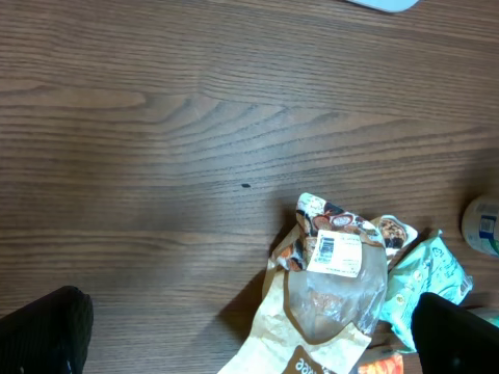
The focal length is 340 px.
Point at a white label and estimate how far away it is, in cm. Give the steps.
Location: (337, 254)
Endpoints: (332, 273), (338, 233)
Size in the image = √((338 - 332)² + (273 - 233)²) = 40 px
Real size ≈ 3.6 cm
Distance = focal length · real size / size in the image = 340 · 3.6 / 40 = 30.6 cm
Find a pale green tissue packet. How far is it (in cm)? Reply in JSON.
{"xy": [429, 271], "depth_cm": 34.7}
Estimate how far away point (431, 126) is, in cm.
36.5
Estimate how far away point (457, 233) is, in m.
0.381
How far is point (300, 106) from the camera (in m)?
0.332
